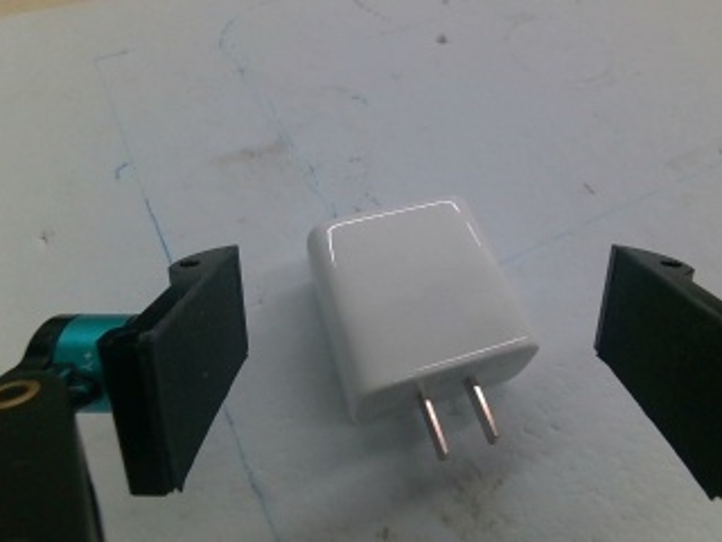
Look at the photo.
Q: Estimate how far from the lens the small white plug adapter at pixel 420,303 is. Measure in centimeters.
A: ~11.8cm
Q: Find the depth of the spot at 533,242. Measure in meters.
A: ~0.162m
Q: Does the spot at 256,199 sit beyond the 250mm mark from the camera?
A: Nope
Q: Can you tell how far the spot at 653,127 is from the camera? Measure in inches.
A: ~7.7in
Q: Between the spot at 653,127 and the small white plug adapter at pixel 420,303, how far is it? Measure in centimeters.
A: ~14.7cm
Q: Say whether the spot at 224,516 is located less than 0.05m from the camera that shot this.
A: Nope
